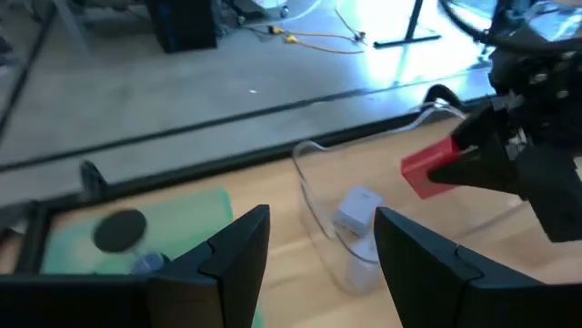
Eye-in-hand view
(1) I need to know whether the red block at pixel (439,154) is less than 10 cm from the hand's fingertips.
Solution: no
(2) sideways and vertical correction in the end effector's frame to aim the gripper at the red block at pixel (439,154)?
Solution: 13.0 cm right; 3.0 cm down
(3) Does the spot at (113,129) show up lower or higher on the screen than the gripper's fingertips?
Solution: higher
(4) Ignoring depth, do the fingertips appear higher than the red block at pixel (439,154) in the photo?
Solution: no
